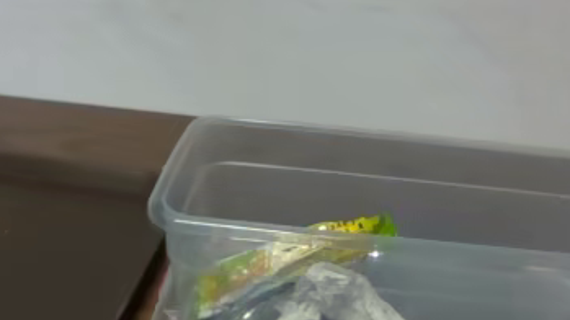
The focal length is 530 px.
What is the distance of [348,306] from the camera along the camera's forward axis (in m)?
0.29

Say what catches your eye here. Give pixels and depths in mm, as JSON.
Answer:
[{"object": "crumpled tissue", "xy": [347, 311], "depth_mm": 289}, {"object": "yellow-green wrapper", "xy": [285, 257], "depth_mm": 277}]

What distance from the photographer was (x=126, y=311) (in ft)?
1.06

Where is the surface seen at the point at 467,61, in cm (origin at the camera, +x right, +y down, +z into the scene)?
(19.3, -10.3, 56.3)

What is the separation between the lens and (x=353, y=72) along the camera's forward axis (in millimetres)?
581

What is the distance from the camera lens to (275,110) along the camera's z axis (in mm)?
609

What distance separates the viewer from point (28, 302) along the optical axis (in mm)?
327

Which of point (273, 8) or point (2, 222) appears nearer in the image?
point (2, 222)

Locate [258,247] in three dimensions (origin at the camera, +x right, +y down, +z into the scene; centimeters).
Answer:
(-1.3, 4.5, 27.0)

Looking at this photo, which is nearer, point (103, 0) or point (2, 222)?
point (2, 222)

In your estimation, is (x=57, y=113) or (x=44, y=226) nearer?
(x=44, y=226)

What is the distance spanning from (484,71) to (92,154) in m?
0.41

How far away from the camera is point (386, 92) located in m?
0.59

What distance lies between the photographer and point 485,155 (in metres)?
0.36

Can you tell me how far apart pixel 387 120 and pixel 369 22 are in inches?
4.33

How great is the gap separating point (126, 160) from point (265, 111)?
0.567 ft

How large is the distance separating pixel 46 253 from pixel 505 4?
1.561ft

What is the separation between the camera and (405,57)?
569mm
